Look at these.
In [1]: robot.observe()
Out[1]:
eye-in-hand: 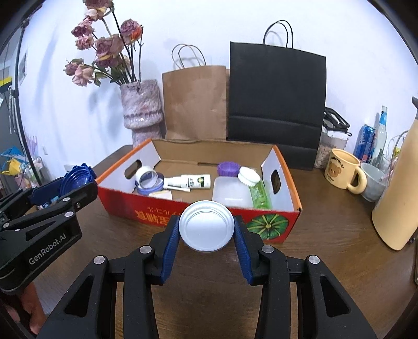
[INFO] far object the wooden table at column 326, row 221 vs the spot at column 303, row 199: spot at column 303, row 199
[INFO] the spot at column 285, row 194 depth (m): 0.222
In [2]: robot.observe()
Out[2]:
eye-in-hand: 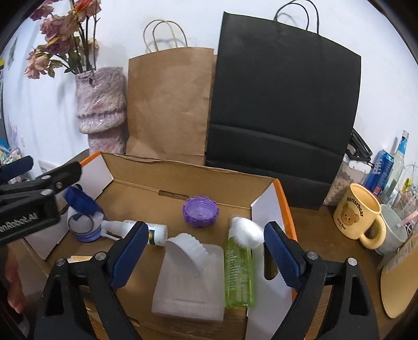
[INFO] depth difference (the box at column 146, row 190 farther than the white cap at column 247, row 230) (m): 0.100
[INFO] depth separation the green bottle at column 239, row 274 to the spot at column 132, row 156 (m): 0.118
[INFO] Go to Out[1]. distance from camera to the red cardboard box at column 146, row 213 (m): 0.228
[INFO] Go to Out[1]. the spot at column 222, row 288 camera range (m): 0.158
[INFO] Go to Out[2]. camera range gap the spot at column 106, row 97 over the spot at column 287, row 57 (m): 0.094
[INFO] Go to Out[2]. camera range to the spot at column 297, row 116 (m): 0.205
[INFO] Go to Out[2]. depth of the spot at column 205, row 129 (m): 0.287
